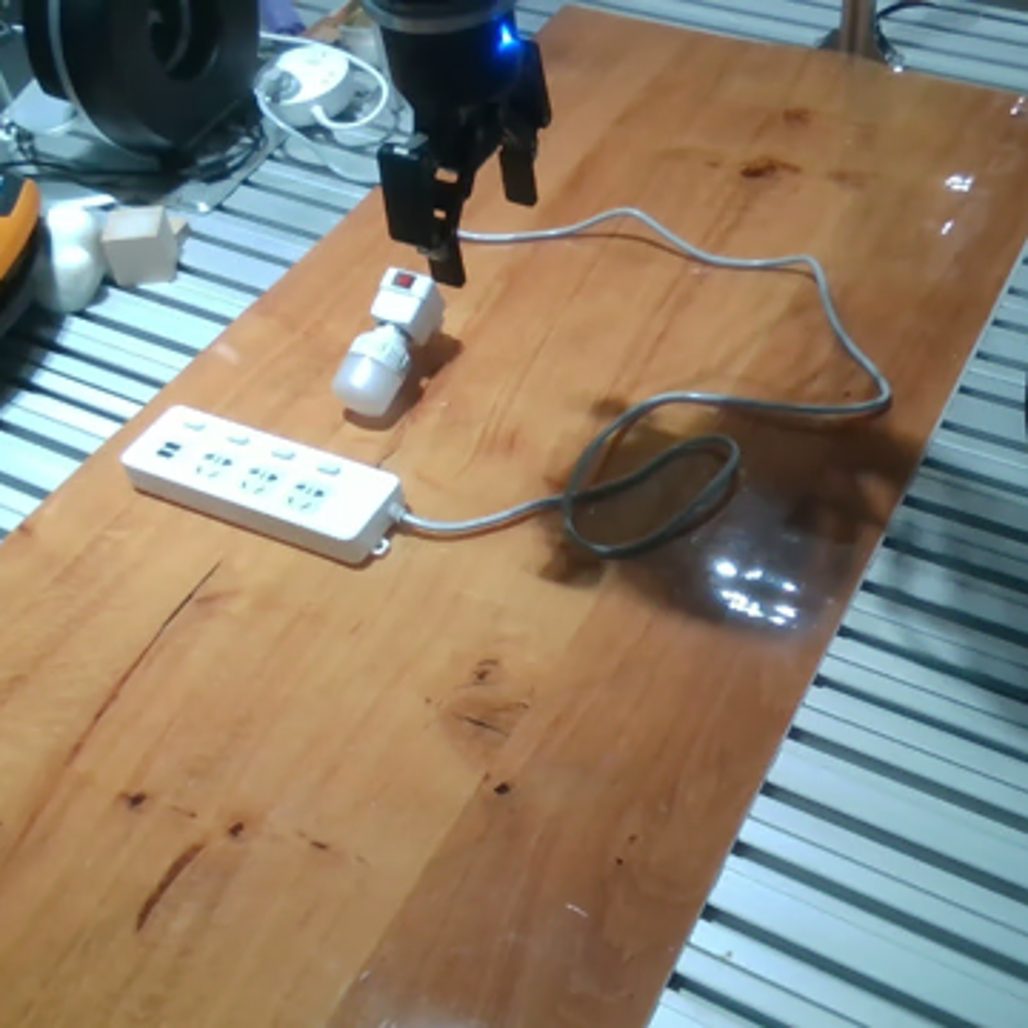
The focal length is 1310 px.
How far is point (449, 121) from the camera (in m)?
0.738
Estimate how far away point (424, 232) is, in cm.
74.7
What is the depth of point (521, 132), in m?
0.801
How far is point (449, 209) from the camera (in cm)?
76.4
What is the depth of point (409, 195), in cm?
73.5
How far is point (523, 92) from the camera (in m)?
0.816
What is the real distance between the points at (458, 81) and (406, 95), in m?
0.035
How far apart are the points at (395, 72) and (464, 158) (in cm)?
6.0
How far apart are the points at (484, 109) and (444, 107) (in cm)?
4.6
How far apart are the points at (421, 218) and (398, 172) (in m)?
0.028
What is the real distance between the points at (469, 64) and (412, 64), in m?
0.031
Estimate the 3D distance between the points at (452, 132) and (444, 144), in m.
0.009
